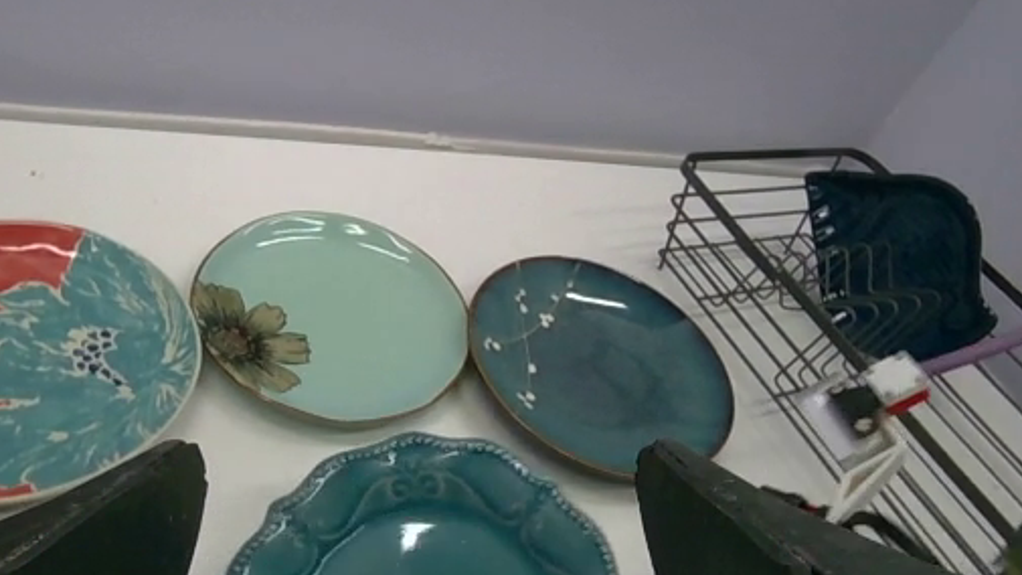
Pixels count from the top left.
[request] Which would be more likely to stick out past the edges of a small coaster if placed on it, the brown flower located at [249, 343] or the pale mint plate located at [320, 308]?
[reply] the pale mint plate
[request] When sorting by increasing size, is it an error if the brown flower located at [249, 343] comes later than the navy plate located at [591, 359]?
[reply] yes
